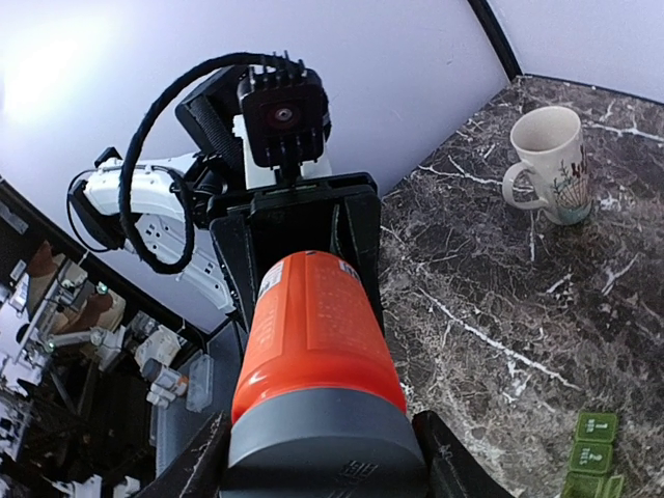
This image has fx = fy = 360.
I'd like the distance from the camera to the surface at x=56, y=78.
[1] 79 centimeters
[2] 48 centimeters
Answer: 2
Quick one: how much further out is the surface at x=538, y=331 than the surface at x=282, y=453?
[1] 62 centimeters
[2] 29 centimeters
Answer: 2
Find the distance between the surface at x=581, y=158 and the camera.
[1] 33 centimeters
[2] 18 centimeters
Answer: 1
Estimate depth: the surface at x=118, y=334.
[1] 497 centimeters
[2] 122 centimeters
[3] 1005 centimeters
[4] 246 centimeters
Answer: 2
From where this photo was taken, how far away is the surface at x=491, y=469?
[1] 29 centimeters
[2] 15 centimeters
Answer: 1
what is distance of the surface at x=107, y=259 to the camera
[1] 68 centimeters
[2] 306 centimeters
[3] 652 centimeters
[4] 144 centimeters
Answer: 1
